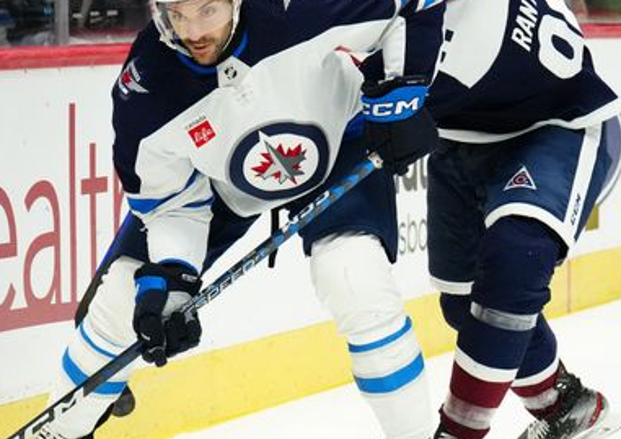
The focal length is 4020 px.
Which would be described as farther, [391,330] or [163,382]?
[163,382]

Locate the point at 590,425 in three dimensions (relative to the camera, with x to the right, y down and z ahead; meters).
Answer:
(0.57, 0.42, 8.20)

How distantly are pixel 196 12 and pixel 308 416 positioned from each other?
309 centimetres

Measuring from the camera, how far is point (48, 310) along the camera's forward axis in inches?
328

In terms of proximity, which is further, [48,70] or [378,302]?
[48,70]

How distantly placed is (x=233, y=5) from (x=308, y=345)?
3.59 metres

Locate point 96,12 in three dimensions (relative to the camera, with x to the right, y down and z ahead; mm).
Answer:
(-507, -491, 9525)

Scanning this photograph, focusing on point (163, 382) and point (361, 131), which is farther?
point (163, 382)

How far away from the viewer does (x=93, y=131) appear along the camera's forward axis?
868 centimetres

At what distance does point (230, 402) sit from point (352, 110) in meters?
2.27

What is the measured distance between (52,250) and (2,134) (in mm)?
394

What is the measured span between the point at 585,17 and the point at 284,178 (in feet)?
21.3

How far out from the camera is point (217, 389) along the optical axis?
9303mm

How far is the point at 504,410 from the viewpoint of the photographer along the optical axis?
958cm

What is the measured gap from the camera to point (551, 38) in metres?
7.62

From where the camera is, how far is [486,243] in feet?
24.3

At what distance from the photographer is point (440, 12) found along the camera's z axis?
716 centimetres

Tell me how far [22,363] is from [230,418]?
4.38 feet

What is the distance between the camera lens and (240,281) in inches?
373

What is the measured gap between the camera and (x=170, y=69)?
677cm

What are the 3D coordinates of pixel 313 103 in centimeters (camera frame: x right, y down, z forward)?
(1, -20, 701)
